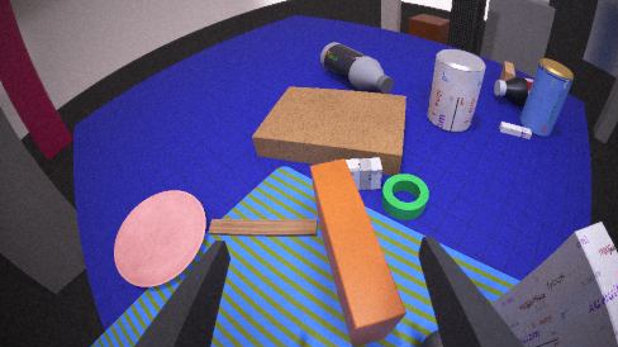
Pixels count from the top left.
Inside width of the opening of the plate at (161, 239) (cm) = 13.3
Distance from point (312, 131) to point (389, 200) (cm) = 13.5
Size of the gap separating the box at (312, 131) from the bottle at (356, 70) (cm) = 2.6
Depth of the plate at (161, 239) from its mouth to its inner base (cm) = 0.7
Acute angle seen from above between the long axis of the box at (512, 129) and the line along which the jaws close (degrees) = 23
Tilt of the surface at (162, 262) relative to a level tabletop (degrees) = 0
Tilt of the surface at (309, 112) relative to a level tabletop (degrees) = 0
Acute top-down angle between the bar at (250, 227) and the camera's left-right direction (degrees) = 3
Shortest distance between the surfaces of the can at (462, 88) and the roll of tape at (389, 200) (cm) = 12.8
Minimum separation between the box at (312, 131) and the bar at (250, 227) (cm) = 8.3
